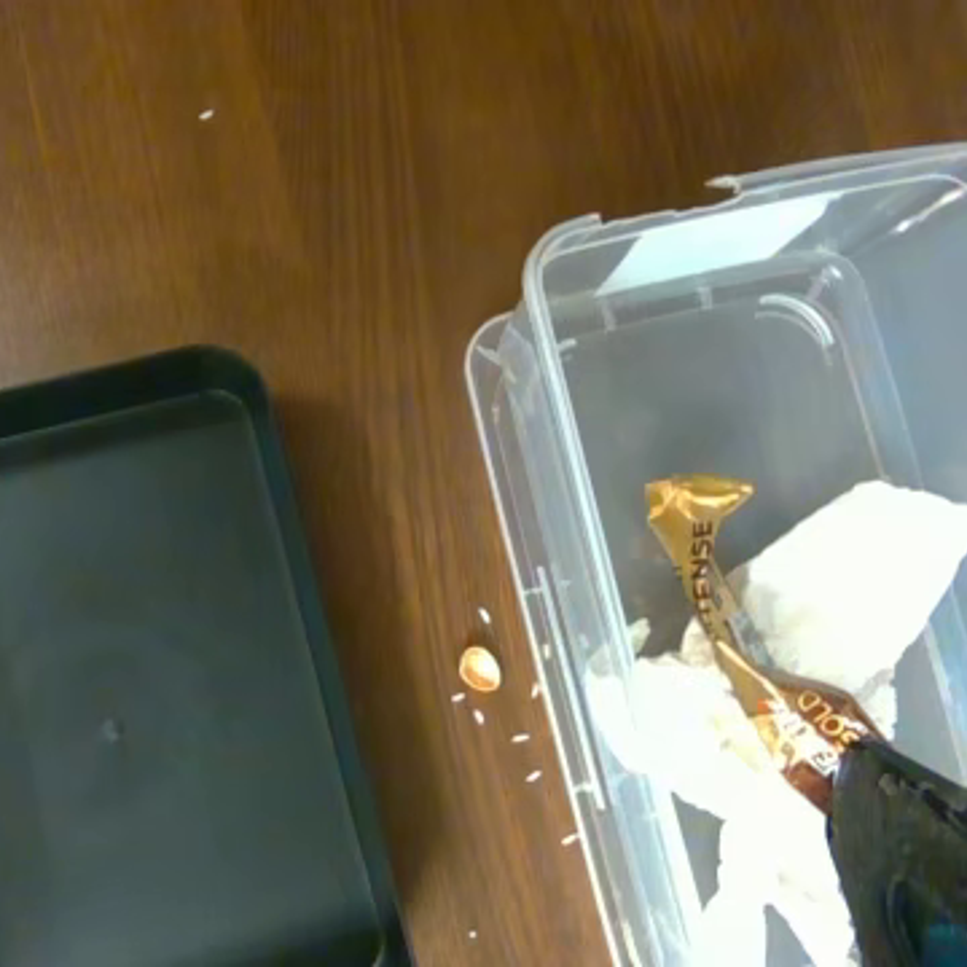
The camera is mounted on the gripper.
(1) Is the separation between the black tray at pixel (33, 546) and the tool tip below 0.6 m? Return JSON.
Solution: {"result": true}
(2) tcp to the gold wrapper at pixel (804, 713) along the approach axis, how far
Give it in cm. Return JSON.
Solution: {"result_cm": 19.3}
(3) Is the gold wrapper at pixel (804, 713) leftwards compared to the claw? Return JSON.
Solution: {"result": false}
